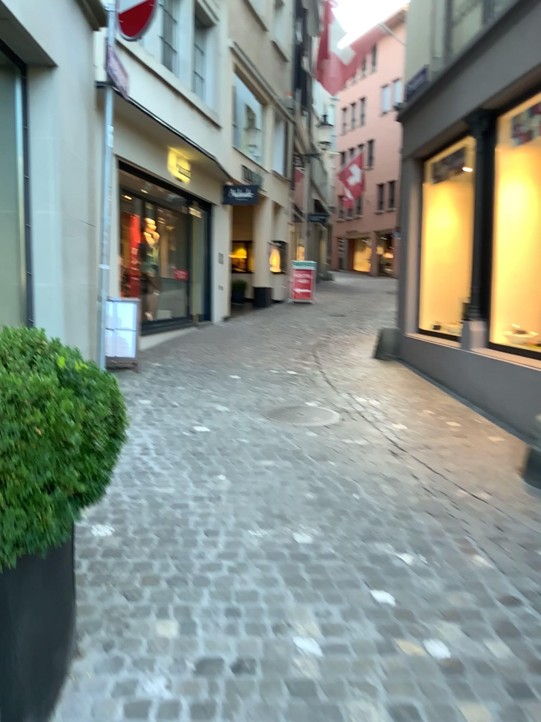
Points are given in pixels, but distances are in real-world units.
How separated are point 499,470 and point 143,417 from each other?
9.11 ft

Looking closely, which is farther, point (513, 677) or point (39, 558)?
point (513, 677)

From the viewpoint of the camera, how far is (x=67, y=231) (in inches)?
155

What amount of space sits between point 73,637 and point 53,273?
8.35 ft

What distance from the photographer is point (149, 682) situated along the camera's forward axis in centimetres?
191

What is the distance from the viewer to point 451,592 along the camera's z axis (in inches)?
99.8

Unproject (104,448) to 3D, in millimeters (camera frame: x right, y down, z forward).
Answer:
(-439, 253, 1590)

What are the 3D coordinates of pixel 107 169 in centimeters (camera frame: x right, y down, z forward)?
(-116, -131, 427)

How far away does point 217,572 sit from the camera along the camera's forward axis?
2.61m

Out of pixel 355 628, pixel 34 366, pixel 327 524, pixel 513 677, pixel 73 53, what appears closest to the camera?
pixel 34 366

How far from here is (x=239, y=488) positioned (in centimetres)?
360

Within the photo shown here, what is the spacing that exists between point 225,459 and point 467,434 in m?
2.11

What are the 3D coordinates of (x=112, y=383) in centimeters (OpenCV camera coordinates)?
(-43, 8, 166)

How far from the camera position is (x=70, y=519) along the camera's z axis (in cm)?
146

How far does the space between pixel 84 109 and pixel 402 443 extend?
3.29m

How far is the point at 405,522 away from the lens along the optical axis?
322 cm

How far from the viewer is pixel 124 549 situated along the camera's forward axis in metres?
2.79

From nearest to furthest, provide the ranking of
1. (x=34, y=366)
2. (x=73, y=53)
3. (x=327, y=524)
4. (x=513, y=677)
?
(x=34, y=366), (x=513, y=677), (x=327, y=524), (x=73, y=53)

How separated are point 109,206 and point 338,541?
2887 millimetres

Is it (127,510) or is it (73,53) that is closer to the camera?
(127,510)

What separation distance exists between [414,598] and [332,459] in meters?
1.76

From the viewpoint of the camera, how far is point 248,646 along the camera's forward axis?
2113 mm
